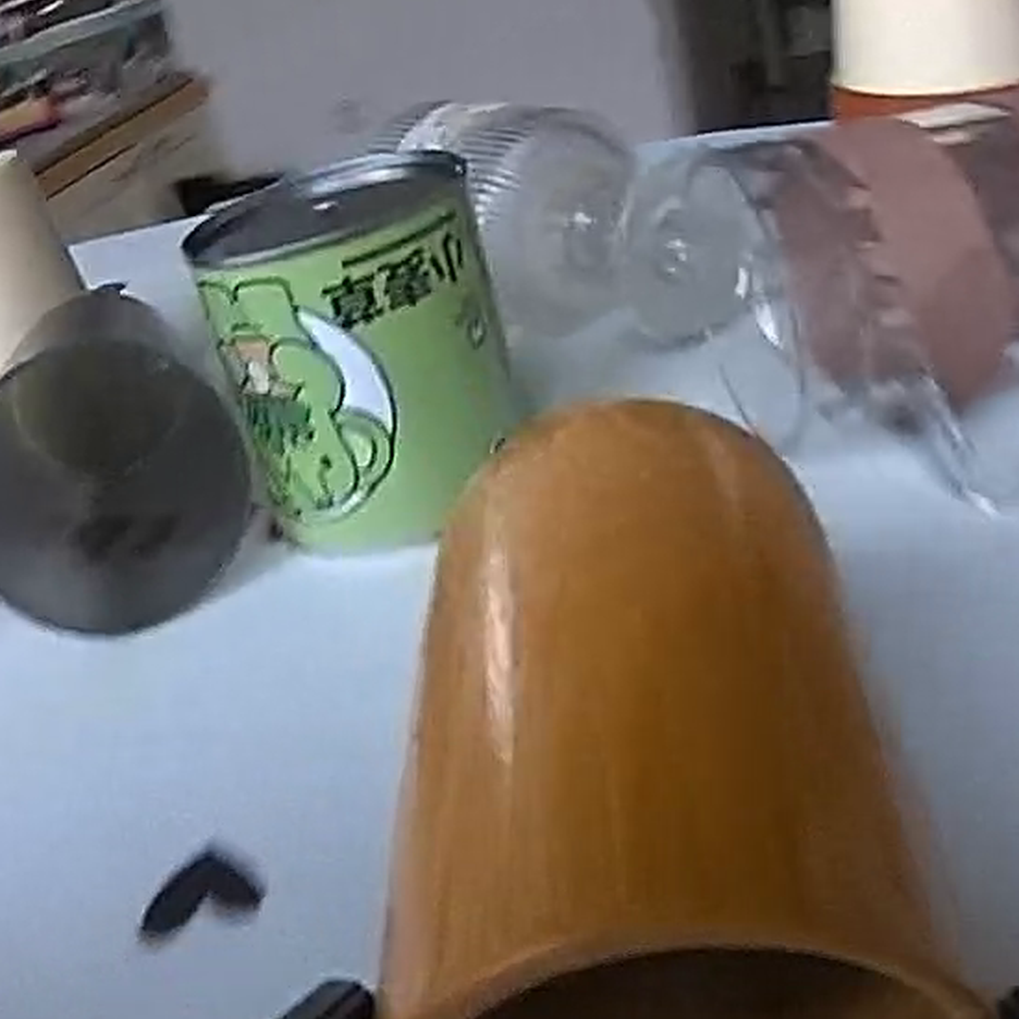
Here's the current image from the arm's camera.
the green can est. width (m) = 0.06
